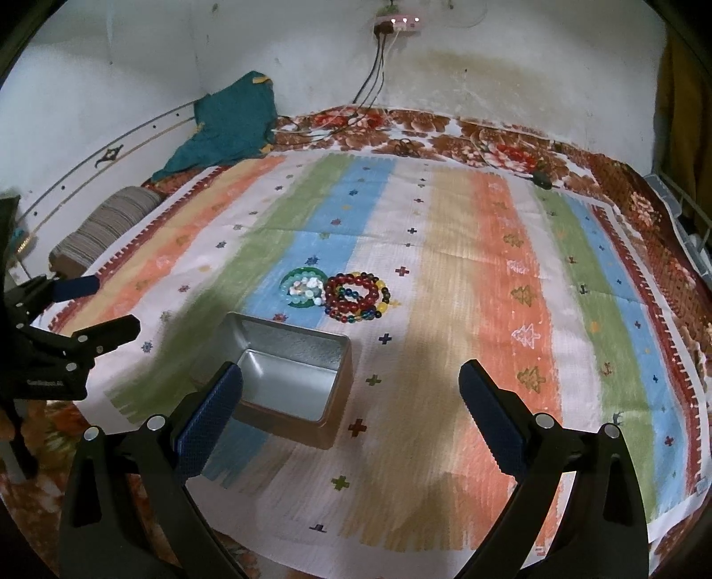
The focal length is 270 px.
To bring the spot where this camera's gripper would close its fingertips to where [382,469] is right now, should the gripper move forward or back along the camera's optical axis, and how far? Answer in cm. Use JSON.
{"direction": "forward", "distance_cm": 8.1}

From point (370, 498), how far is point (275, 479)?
86 millimetres

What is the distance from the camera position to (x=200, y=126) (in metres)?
0.86

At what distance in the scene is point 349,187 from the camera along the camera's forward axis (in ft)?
1.93

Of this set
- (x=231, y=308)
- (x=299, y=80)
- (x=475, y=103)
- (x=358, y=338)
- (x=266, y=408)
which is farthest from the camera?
(x=299, y=80)

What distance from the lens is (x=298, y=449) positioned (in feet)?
0.73

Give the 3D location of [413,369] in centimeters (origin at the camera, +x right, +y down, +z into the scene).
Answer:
(6.3, 8.6, 28.7)

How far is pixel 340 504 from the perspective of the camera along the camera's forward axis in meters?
0.18

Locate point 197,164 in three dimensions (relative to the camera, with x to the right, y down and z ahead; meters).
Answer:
(-0.559, -0.450, 0.779)

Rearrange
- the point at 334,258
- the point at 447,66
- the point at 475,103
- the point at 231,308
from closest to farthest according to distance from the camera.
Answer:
1. the point at 231,308
2. the point at 334,258
3. the point at 447,66
4. the point at 475,103

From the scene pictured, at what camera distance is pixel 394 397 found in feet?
0.87

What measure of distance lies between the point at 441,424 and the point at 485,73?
1050mm

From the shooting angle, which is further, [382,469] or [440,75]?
[440,75]

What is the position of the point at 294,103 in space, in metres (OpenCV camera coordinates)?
(-0.255, -0.791, 0.944)

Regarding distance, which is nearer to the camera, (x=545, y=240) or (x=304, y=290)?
(x=304, y=290)

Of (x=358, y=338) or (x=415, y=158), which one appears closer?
(x=358, y=338)

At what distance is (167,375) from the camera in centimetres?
27.7

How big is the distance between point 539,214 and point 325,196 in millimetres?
486

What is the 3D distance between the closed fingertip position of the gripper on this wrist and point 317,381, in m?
0.17

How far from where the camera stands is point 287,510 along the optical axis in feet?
0.58

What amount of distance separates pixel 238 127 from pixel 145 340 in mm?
860

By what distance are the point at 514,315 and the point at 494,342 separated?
0.06 m

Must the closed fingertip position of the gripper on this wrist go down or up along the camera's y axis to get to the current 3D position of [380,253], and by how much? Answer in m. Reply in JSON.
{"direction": "up", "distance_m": 0.094}

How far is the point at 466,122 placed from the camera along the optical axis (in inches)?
30.35

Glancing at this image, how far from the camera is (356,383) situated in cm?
28.1

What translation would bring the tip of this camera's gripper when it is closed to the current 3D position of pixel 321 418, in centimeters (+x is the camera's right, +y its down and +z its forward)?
(-2.6, 5.9, 6.1)

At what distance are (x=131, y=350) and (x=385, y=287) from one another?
39.4 centimetres
